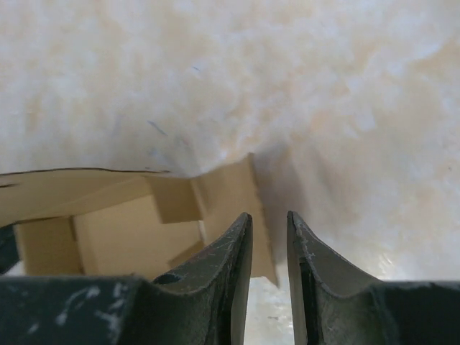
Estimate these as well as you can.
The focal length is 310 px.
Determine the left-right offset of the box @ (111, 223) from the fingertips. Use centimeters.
16.7 centimeters left
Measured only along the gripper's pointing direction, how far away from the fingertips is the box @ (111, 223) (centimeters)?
8.7 centimeters
